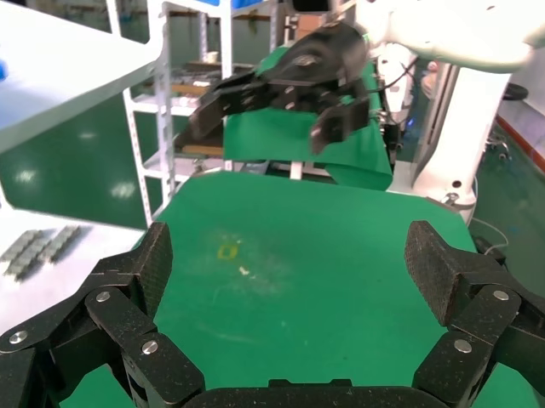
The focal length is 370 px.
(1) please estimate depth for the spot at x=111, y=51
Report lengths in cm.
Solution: 58.4 centimetres from the camera.
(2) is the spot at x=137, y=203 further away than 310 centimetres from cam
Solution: nope
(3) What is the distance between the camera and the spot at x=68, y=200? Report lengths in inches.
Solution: 87.1 inches, roughly.
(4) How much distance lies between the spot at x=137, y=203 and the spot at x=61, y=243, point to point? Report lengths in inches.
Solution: 59.4 inches
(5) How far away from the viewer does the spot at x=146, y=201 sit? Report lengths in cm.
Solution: Close to 194.9 centimetres.
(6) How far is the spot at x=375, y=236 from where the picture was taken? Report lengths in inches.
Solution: It's 27.9 inches away.
